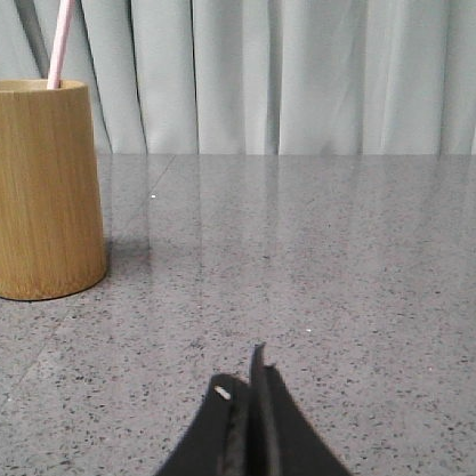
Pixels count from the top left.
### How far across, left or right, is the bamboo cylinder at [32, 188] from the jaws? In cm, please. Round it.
left 13

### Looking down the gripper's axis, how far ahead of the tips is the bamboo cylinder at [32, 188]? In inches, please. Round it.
9

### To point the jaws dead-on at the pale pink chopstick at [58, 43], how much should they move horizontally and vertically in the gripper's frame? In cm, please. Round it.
left 12, up 7

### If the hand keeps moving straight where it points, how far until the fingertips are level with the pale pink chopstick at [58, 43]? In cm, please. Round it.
31

